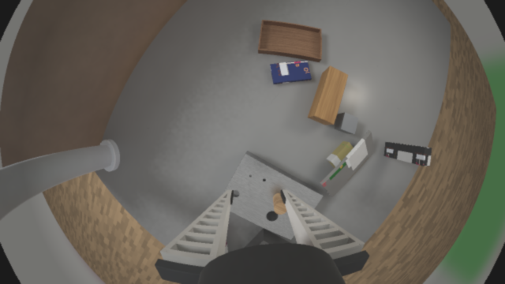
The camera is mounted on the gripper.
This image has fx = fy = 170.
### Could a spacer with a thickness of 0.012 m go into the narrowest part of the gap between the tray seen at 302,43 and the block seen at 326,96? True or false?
true

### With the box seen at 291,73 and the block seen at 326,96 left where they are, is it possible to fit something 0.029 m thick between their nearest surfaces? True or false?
false

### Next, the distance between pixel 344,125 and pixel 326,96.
0.067 m

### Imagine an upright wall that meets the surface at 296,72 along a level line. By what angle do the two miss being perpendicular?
0 deg

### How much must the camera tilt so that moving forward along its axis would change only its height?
6 deg

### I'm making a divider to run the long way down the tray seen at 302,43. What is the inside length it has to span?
0.125 m

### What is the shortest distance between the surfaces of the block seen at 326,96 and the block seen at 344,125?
0.021 m

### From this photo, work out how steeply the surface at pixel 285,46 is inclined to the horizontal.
0 deg

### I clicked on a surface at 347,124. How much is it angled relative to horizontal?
0 deg

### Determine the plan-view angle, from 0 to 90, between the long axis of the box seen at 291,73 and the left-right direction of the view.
9 deg

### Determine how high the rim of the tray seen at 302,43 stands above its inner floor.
0.015 m

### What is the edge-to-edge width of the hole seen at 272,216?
0.023 m

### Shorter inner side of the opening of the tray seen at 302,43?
0.073 m

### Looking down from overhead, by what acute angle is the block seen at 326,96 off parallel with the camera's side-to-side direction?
69 deg

